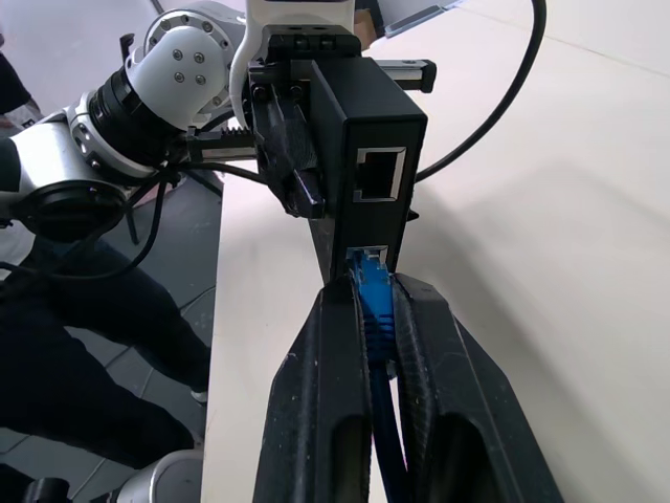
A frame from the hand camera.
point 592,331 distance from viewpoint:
20.0 centimetres.
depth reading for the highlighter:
Highlighter not found.
